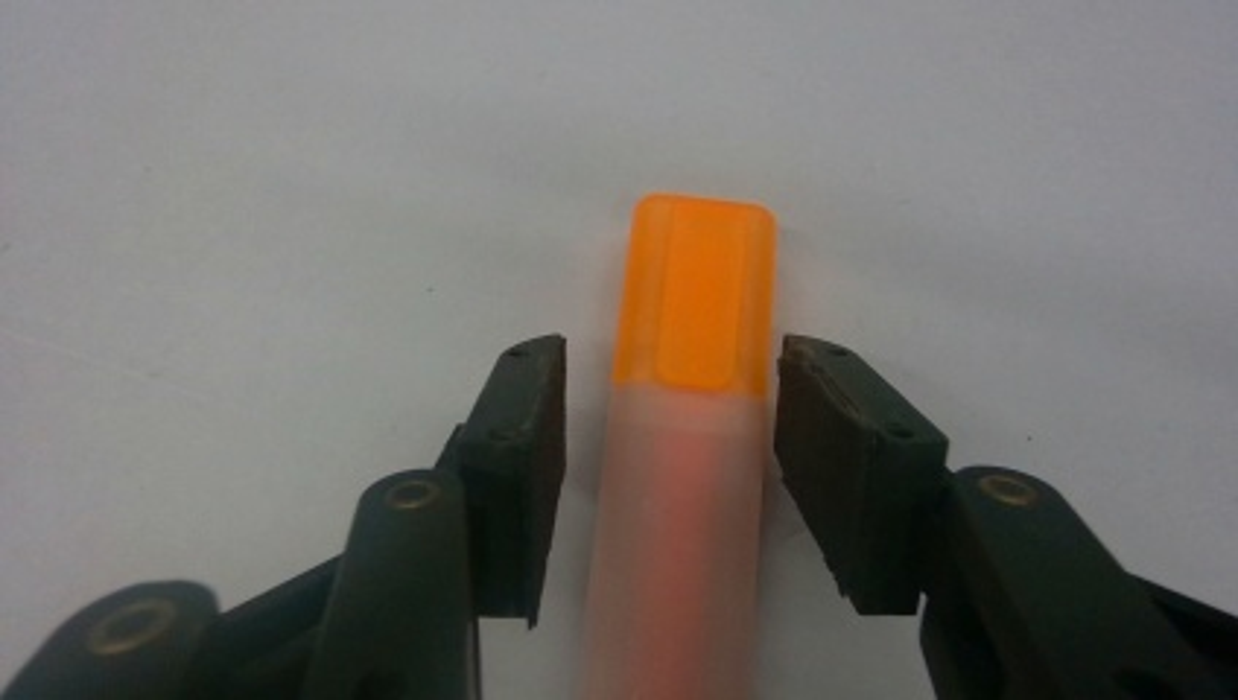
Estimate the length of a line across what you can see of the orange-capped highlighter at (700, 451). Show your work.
True size ≈ 2.3 cm
Edges: (604, 445), (765, 456)
Apparent size = √((765 - 604)² + (456 - 445)²) = 161 px
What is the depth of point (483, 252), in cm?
12.5
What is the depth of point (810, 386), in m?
0.084
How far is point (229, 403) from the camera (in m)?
0.117
